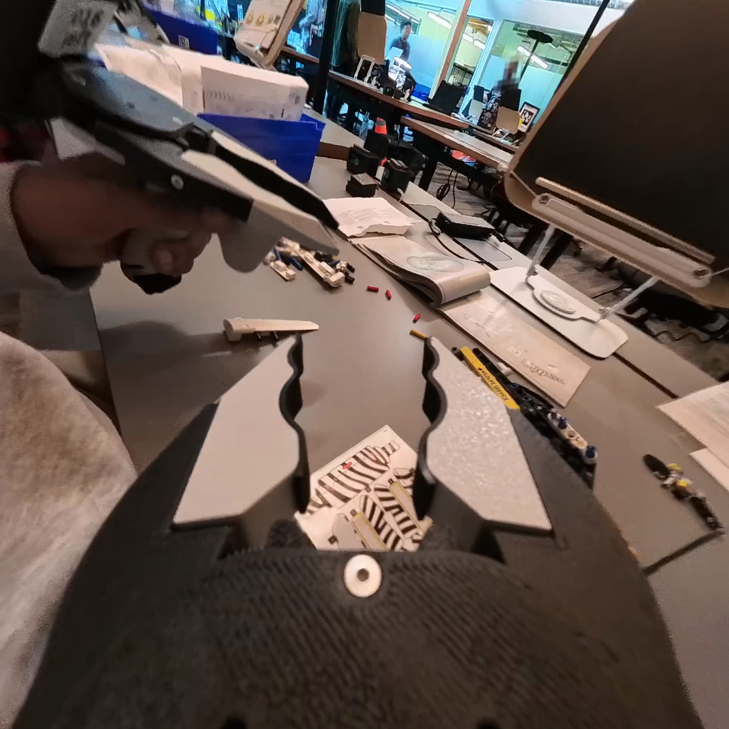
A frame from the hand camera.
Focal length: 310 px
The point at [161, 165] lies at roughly 15 cm from the camera.
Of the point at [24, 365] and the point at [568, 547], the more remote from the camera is the point at [24, 365].
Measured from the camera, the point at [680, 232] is 35 cm away.
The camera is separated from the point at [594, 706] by 4 cm.
